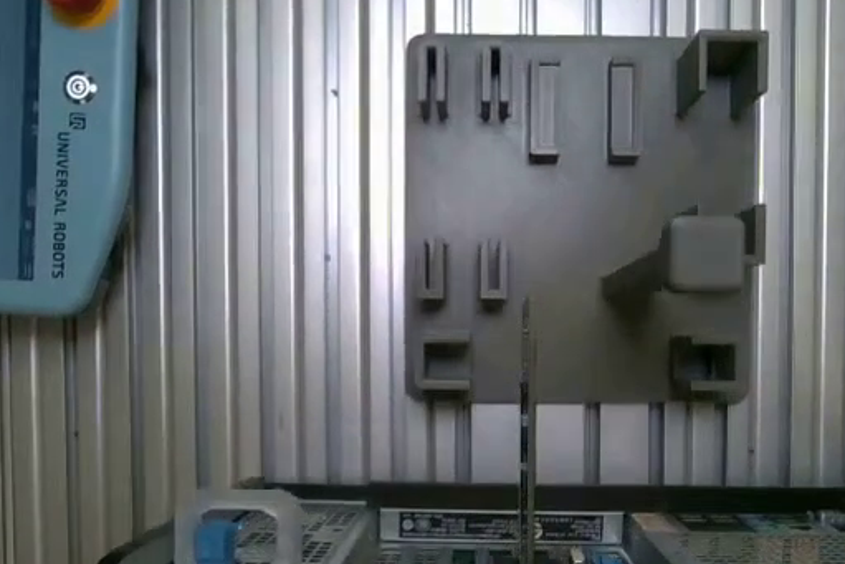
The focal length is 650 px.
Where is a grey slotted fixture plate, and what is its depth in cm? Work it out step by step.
Position in the image: (581, 167)
Edge pixels: (586, 38), (586, 401)
Span in the image = 401 - 38 = 363 px
True span ≈ 21.5 cm
Depth = focal length × true span / span in the image = 650 × 21.5 / 363 = 38.5 cm
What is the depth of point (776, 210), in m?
0.395
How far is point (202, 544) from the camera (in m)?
0.233
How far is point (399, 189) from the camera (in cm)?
39.2
